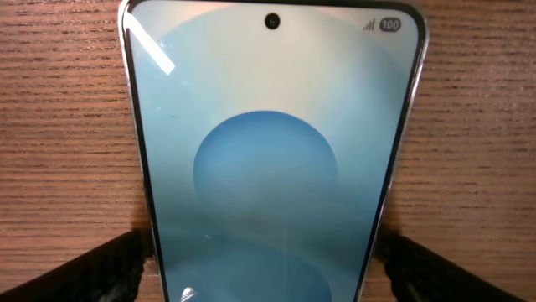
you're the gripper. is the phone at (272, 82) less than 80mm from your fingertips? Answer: Yes.
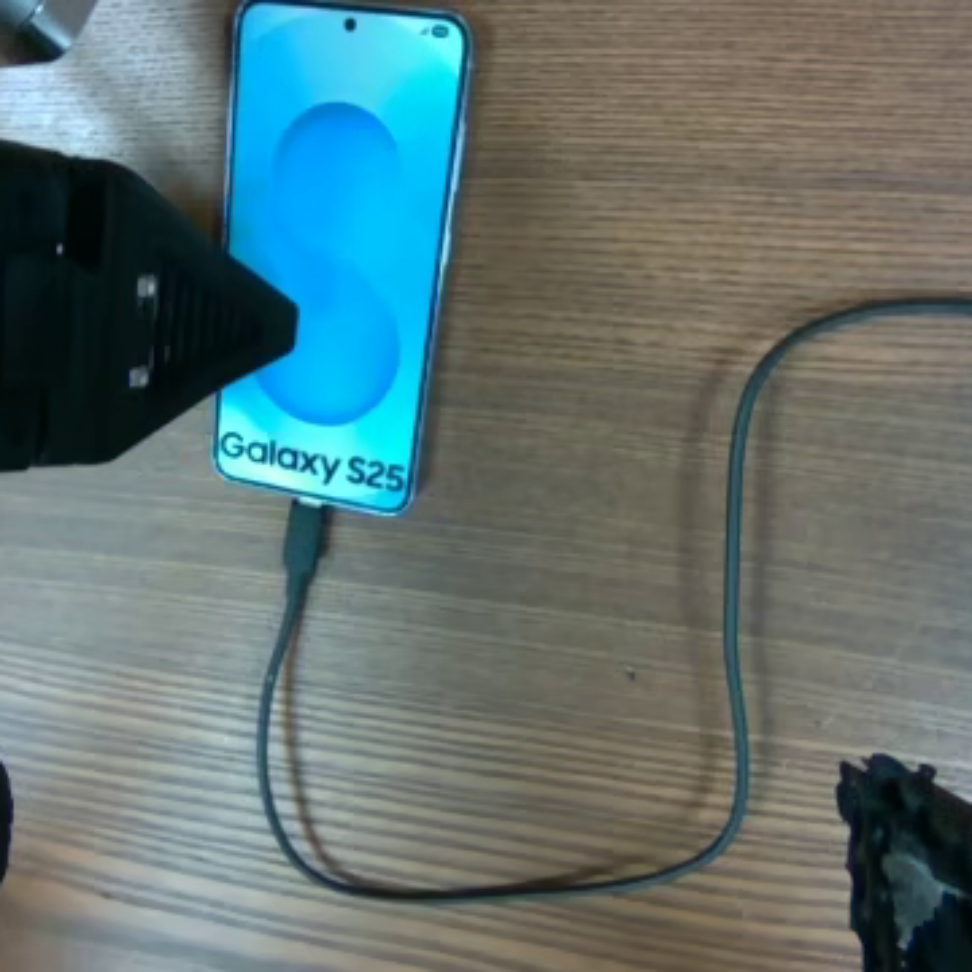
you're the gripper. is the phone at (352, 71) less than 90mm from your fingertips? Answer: No.
